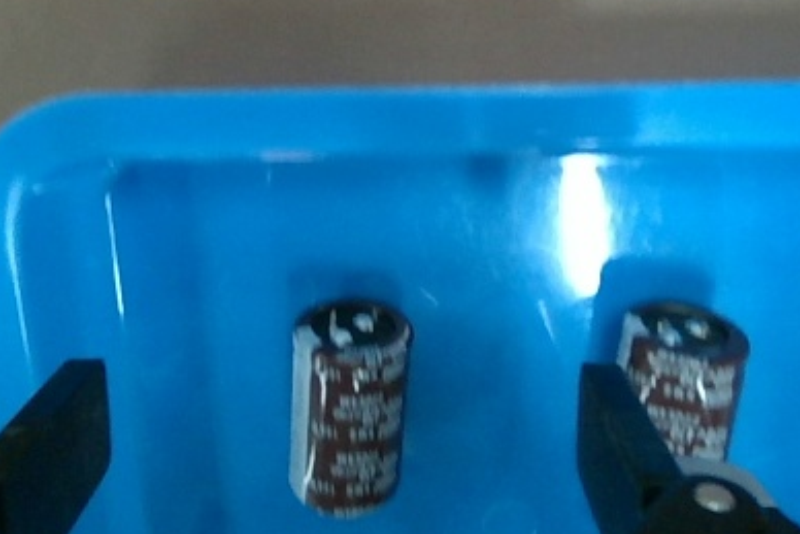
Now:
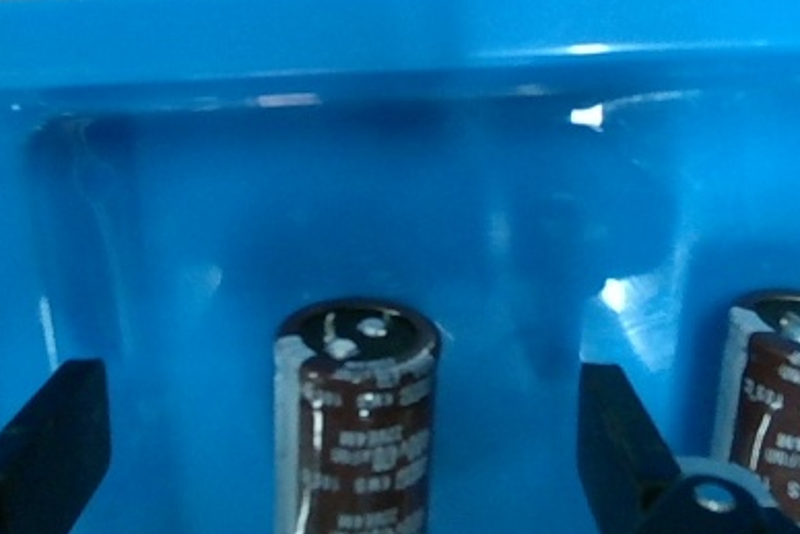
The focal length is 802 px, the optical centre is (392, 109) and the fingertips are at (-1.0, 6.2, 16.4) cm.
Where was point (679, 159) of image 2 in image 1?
[597, 211]
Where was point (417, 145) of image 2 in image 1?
[401, 193]
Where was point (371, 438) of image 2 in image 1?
[361, 402]
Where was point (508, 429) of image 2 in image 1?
[462, 396]
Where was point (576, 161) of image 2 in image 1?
[520, 210]
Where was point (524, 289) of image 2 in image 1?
[477, 297]
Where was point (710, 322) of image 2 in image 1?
[612, 324]
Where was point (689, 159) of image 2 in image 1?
[604, 211]
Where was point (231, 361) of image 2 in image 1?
[259, 342]
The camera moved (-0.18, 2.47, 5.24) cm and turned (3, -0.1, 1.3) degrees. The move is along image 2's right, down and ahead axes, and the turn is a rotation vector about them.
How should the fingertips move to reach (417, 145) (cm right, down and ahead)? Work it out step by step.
Same point in image 1: (401, 193)
Lens distortion: small
Without the rotation = (401, 193) rotated by (-3, 0.1, -1.3) degrees = (405, 235)
Shift in y = 235 - 145 = 90 px
Pixels from centre = 235 - 109 = 126 px
Depth = (focal length × move down - pixels from centre × move ahead) / shift = (802 × 2.47 - 126 × 5.24) / 90 = (1980.94 - 660.24) / 90 = 1320.7 / 90 = 14.7 cm
Right of the camera = (x - centre x) × depth / focal length = (417 - 392) × 14.7 / 802 = 0.5 cm
Down from the camera = (y - centre y) × depth / focal length = (145 - 109) × 14.7 / 802 = 0.7 cm
From the fingertips = (right, down, depth) - fingertips = (0.5, 0.7, 14.7) - (-1.0, 6.2, 16.4) = (1.5, -5.5, -1.7) cm
Would closing now pinch that exact spot? no
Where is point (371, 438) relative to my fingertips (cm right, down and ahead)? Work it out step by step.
Same point in image 1: (361, 402)
Lens distortion: small, but there's too little parallax to triangulate reliably
Estimated depth ≈ 13.4 cm
Right of the camera = (x - centre x) × depth / focal length = (371 - 392) × 13.4 / 802 = -0.4 cm
Down from the camera = (y - centre y) × depth / focal length = (438 - 109) × 13.4 / 802 = 5.5 cm
From the fingertips = (right, down, depth) - fingertips = (-0.4, 5.5, 13.4) - (-1.0, 6.2, 16.4) = (0.6, -0.7, -3.0) cm
Would closing now pinch that exact spot? maybe
